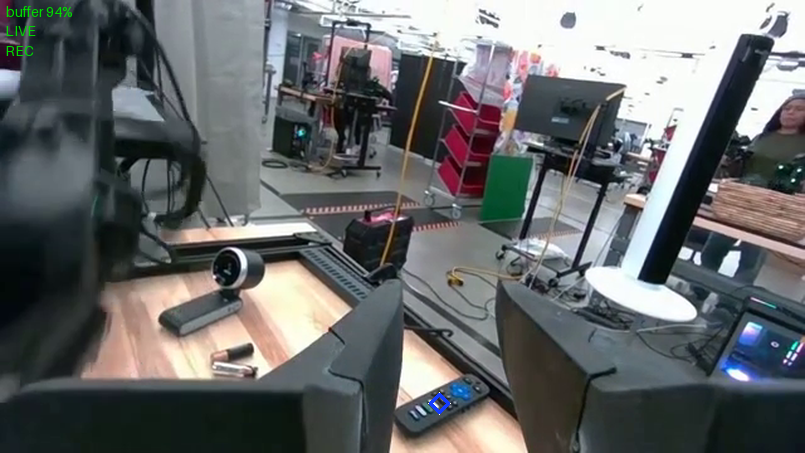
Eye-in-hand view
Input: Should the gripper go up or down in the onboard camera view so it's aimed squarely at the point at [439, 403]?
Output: Down.
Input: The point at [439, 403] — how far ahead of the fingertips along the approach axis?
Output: 27.9 cm.
